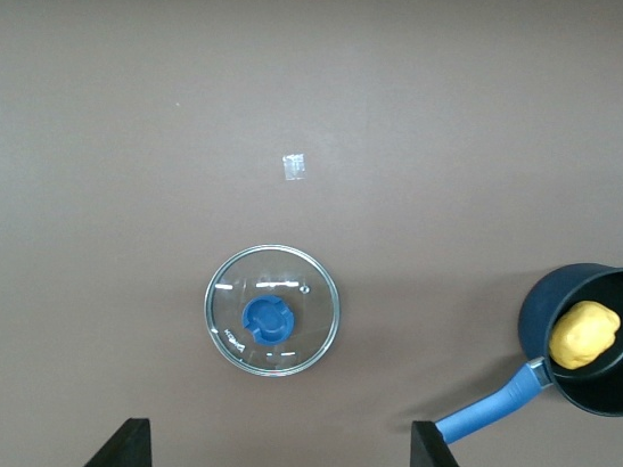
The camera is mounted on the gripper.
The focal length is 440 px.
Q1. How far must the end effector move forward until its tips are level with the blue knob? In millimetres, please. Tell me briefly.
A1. The blue knob: 349 millimeters.

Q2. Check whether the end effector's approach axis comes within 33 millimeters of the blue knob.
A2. No

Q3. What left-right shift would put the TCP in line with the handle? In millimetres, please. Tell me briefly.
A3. I'd say 257 millimeters to the right.

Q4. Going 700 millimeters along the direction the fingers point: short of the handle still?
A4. No

